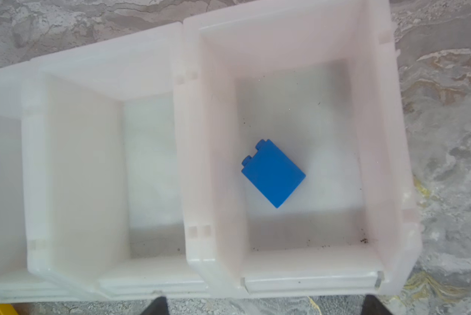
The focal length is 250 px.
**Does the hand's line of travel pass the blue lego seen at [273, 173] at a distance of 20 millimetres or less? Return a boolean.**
true

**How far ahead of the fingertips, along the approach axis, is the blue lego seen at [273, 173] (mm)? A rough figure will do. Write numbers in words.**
one hundred four millimetres

